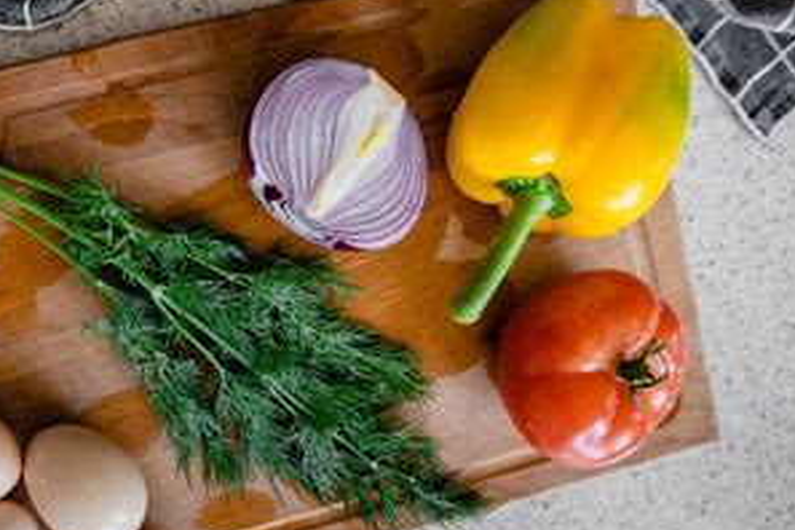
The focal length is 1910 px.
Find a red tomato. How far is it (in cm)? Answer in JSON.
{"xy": [590, 368], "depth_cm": 73.3}
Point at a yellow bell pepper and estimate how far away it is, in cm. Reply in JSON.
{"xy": [568, 127], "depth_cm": 72.8}
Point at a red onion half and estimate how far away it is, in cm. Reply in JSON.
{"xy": [338, 156], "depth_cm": 72.7}
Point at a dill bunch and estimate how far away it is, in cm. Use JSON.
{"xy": [210, 335], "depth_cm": 74.1}
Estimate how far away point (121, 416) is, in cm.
76.5
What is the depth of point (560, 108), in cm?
72.6
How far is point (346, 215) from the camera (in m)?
0.734
